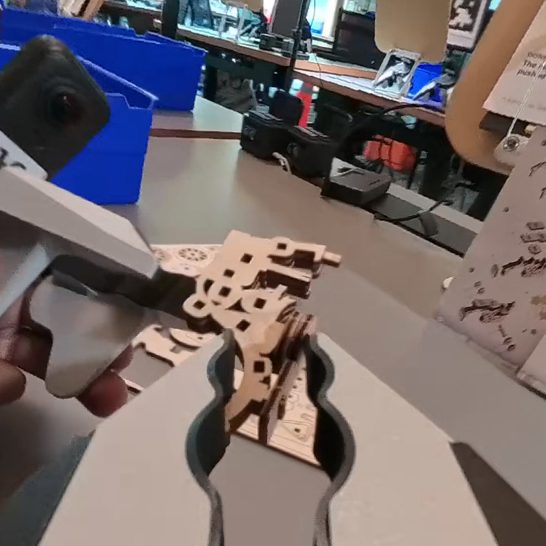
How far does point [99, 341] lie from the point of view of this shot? 7.6 inches.
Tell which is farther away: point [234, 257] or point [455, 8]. Point [455, 8].
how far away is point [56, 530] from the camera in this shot 2.7 inches.
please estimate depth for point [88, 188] 20.8 inches.
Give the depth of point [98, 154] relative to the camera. 20.4 inches.
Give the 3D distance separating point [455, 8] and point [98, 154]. 124.7 inches.
